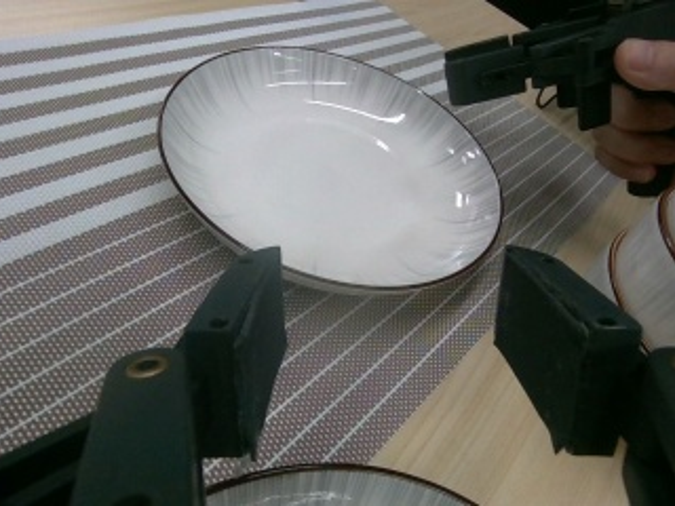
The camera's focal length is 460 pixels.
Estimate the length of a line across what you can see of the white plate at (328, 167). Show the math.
True span ≈ 17.4 cm
Edge pixels: (171, 92), (486, 250)
Span in pixels = √((486 - 171)² + (250 - 92)²) = 352 px
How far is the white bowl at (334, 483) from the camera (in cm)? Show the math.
True span ≈ 6.4 cm
Edge pixels: (214, 484), (437, 484)
Span in pixels = 437 - 214 = 223 px
Distance from the camera = focal length × true span / span in pixels = 460 × 6.4 / 223 = 13.2 cm
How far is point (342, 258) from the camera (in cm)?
22.4
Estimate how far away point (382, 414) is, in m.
0.188
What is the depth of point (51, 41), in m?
0.272
